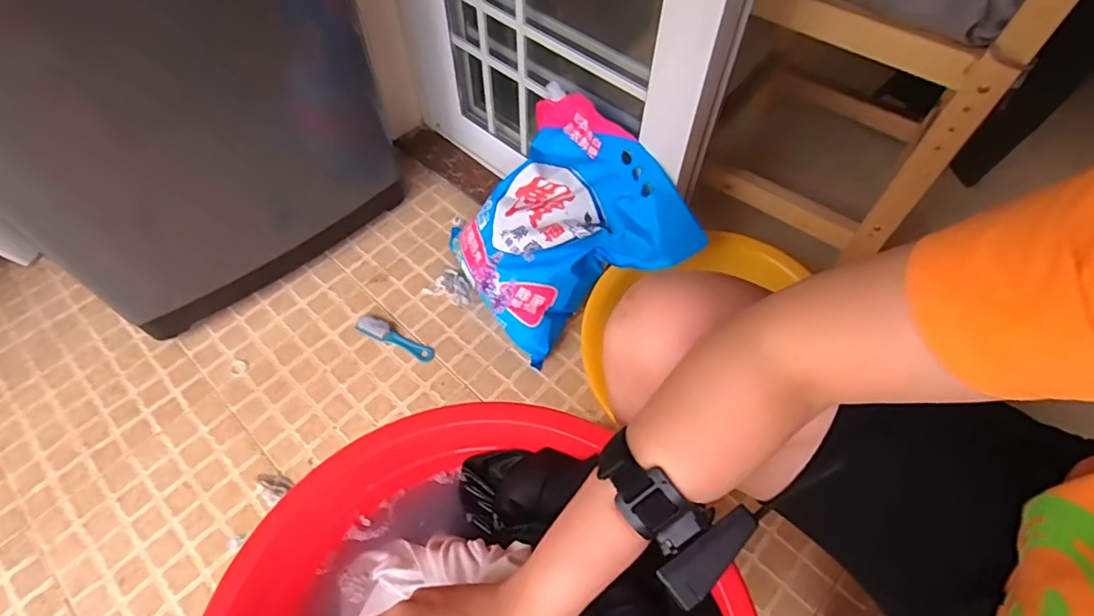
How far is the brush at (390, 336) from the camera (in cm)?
98.0
